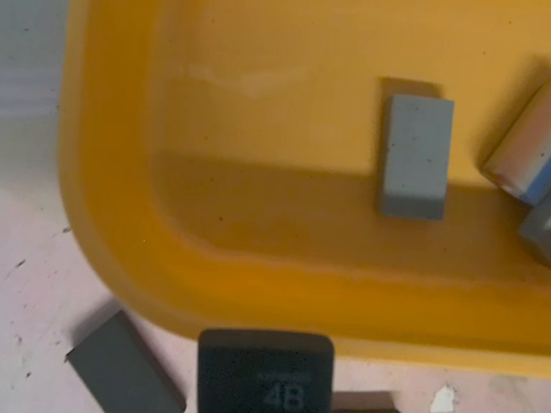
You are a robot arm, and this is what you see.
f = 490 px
Q1. Which would survive longer if the image were gradually cropped from the right: the dark eraser at (131, 386) or the grey eraser at (420, 115)?
A1. The dark eraser.

Q2. In the camera's image, would moving the grey eraser at (420, 115) straight to the right head it toward the dark eraser at (131, 386)?
A2. No.

